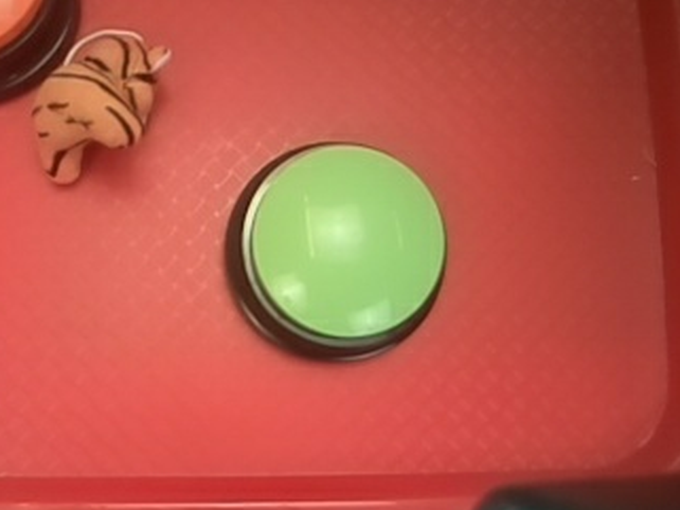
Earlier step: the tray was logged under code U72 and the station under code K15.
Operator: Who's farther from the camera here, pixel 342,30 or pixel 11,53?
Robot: pixel 342,30
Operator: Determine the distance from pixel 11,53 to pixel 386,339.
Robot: 0.178 m
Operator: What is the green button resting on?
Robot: The green button is resting on a red tray.
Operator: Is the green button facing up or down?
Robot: Facing up
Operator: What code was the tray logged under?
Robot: The tray was logged under code U72.
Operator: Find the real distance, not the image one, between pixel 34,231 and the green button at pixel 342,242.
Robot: 0.123 m
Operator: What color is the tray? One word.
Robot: Red
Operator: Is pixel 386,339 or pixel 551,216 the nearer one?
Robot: pixel 386,339
